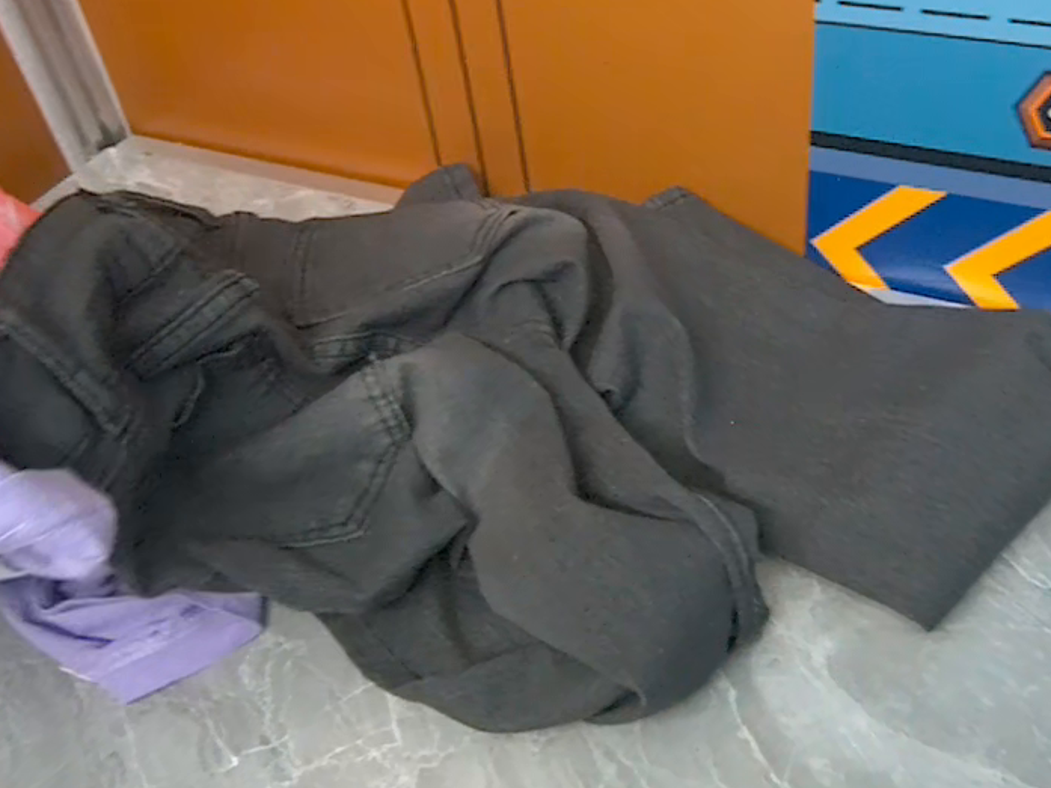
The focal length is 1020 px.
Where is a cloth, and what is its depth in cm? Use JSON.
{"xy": [481, 422], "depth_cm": 47.8}
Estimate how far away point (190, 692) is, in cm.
45.4
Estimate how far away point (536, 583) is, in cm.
41.3
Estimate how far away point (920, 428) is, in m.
0.465
